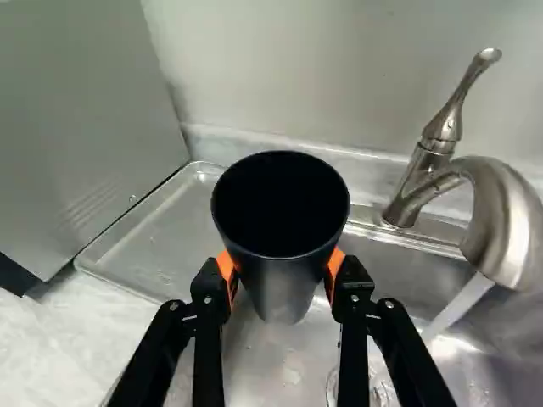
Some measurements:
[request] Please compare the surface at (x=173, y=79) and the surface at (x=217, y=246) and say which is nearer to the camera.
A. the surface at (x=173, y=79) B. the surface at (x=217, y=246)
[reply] B.
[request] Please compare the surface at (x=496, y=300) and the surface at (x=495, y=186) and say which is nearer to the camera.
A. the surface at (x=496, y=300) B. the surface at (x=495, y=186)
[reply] B.
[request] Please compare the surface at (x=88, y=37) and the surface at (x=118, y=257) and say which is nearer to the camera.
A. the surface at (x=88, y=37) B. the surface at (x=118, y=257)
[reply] A.
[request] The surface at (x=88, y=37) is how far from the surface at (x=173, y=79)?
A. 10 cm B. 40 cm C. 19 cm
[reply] C.
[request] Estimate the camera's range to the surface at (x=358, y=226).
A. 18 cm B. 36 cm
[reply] B.
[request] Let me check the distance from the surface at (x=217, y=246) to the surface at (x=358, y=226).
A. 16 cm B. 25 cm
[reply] B.
